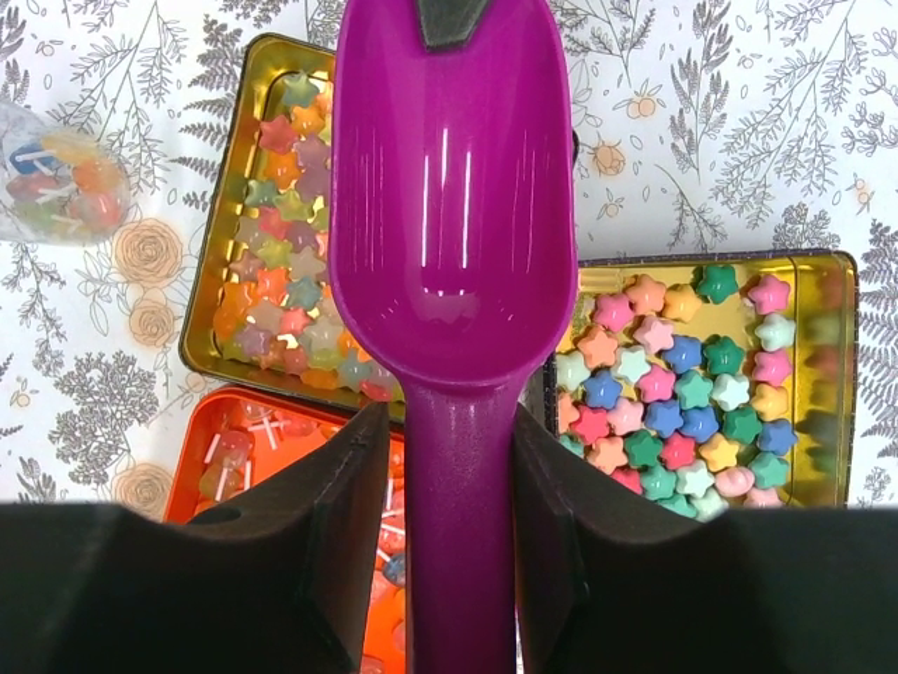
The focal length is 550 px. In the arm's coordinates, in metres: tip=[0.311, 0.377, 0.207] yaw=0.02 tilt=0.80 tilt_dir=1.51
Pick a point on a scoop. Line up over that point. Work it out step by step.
Scoop: pixel (453, 260)
Going straight down, the gripper lands at: (444, 414)
Error right in the image: about 0.003 m
Error up in the image: about 0.042 m
Image right, in the arm's axes = (cos(yaw), sin(yaw)) = (cos(0.02), sin(0.02)) = (1.000, 0.020)
Image up, in the arm's axes = (-sin(yaw), cos(yaw)) = (-0.020, 1.000)
Move = error right * image right + error up * image up = 0.003 * (1.000, 0.020) + 0.042 * (-0.020, 1.000) = (0.002, 0.042) m
Target = tip + move = (0.311, 0.377) + (0.002, 0.042) = (0.313, 0.419) m
Length of the move = sqrt(0.002^2 + 0.042^2) = 0.042 m
Lined up before moving (within 0.02 m)? 0.042 >= 0.02, so no
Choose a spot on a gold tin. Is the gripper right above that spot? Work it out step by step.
Gold tin: pixel (821, 277)
Going straight down, the gripper lands at: (444, 414)
Error right in the image: about 0.226 m
Error up in the image: about 0.044 m
Image right, in the arm's axes = (cos(yaw), sin(yaw)) = (cos(0.02), sin(0.02)) = (1.000, 0.020)
Image up, in the arm's axes = (-sin(yaw), cos(yaw)) = (-0.020, 1.000)
Move = error right * image right + error up * image up = 0.226 * (1.000, 0.020) + 0.044 * (-0.020, 1.000) = (0.225, 0.049) m
Target = tip + move = (0.311, 0.377) + (0.225, 0.049) = (0.536, 0.426) m
Length of the move = sqrt(0.225^2 + 0.049^2) = 0.230 m
Lined up (within 0.02 m)? 0.230 >= 0.02, so no
